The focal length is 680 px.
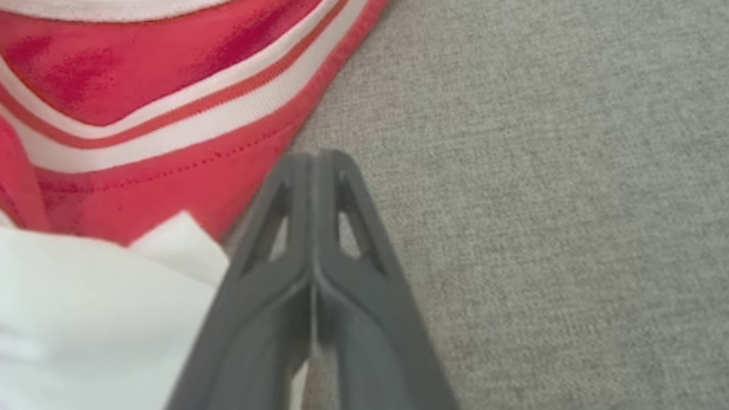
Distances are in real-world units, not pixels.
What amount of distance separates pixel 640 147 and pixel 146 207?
0.388 feet

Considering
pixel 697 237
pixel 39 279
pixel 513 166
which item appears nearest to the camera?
pixel 39 279

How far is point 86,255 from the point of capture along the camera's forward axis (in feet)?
0.399

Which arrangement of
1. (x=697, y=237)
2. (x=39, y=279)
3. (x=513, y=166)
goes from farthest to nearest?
1. (x=513, y=166)
2. (x=697, y=237)
3. (x=39, y=279)

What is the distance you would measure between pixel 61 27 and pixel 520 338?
0.137 meters

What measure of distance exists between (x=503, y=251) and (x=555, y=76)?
0.186 ft

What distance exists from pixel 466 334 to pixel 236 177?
0.226 ft

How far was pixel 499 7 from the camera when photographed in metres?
0.205

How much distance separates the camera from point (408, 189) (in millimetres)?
167

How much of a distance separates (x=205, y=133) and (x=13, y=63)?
5.3cm

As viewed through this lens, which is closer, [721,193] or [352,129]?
[721,193]

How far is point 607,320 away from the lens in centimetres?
13.6

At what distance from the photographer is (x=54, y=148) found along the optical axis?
0.162 m

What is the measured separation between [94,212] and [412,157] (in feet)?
0.260

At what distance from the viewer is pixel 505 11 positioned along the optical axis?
0.203 metres

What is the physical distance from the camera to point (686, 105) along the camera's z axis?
0.165m

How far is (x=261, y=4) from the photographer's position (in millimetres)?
185

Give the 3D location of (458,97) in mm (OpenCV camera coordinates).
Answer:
(25, -29, 183)

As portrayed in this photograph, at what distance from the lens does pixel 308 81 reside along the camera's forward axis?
187mm

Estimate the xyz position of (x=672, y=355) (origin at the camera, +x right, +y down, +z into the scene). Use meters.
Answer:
(0.057, 0.028, 0.130)

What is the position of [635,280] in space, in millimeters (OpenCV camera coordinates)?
(55, 15, 140)
